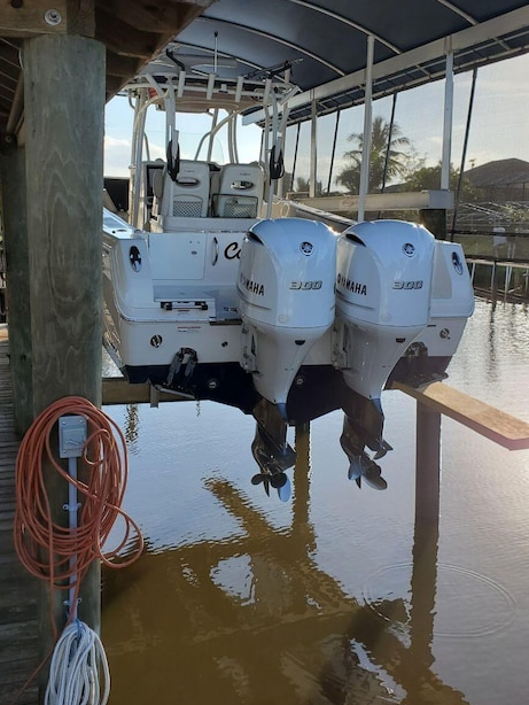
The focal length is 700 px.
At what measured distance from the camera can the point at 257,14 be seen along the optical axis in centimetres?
763

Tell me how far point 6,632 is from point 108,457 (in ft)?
4.51

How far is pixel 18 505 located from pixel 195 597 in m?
2.94

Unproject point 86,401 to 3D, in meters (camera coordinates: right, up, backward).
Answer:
(-0.55, -0.15, -2.16)

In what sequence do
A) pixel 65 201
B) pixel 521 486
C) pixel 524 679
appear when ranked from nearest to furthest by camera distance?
1. pixel 65 201
2. pixel 524 679
3. pixel 521 486

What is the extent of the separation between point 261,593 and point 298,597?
27 centimetres

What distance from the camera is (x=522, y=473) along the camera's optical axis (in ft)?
22.4

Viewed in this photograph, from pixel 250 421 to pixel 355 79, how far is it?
14.6 feet

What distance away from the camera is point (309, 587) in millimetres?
5054

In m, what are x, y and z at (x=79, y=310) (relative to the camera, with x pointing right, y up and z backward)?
(-0.57, 0.13, -2.13)

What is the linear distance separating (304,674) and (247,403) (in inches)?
63.0

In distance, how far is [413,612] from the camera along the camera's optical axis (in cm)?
479

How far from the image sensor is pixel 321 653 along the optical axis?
14.3ft

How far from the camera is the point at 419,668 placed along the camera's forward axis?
426 centimetres

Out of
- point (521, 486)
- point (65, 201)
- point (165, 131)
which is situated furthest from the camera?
point (521, 486)

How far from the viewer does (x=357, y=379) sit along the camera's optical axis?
3.72 meters

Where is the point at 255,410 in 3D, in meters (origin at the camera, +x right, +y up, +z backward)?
(-0.05, -0.32, -3.92)

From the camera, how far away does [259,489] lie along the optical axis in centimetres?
663

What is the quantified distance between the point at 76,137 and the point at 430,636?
12.6 ft

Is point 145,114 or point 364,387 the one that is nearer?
point 364,387

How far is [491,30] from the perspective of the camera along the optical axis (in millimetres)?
6842

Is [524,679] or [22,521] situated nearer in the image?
[22,521]

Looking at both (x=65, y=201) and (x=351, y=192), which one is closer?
(x=65, y=201)
